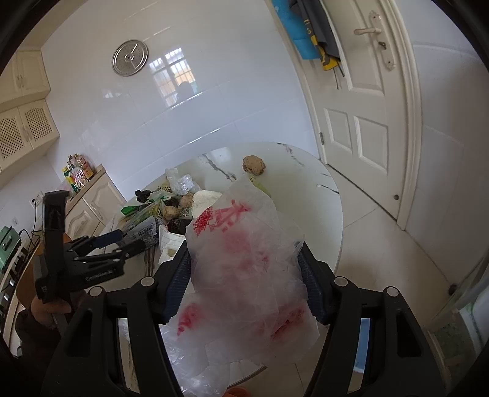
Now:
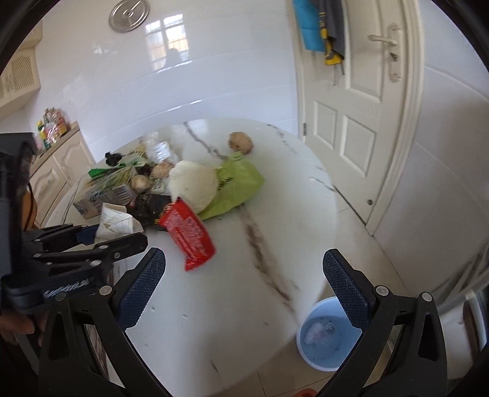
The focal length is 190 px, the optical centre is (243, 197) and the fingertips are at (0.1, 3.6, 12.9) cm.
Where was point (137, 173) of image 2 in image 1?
[167, 205]
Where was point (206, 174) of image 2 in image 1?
[223, 199]
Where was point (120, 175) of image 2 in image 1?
[151, 209]
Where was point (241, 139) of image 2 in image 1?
[253, 162]
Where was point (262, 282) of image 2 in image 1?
[281, 287]
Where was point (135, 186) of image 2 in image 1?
[166, 214]
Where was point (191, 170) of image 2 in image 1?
[208, 197]
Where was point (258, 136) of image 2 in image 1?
[268, 156]
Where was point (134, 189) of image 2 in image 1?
[166, 218]
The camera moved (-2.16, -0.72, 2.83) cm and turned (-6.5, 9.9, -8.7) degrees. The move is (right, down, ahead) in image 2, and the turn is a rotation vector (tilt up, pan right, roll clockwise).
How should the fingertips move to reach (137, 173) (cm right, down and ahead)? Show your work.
Same point in image 1: (167, 205)
Lens distortion: too large to triangulate
Depth ~ 23.6 cm
Right of the camera ~ -14.9 cm
Down from the camera ~ -3.4 cm
Offset = (right, down, depth) - fingertips = (-14.9, -3.4, 23.6) - (0.1, 3.6, 12.9) = (-15.0, -7.0, 10.7) cm
Would closing now pinch that exact spot? no
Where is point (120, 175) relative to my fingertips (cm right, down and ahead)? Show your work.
Same point in image 1: (151, 209)
Lens distortion: too large to triangulate
Depth ~ 22.0 cm
Right of the camera ~ -16.9 cm
Down from the camera ~ -3.0 cm
Offset = (right, down, depth) - fingertips = (-16.9, -3.0, 22.0) - (0.1, 3.6, 12.9) = (-17.0, -6.6, 9.1) cm
Would closing now pinch that exact spot? no
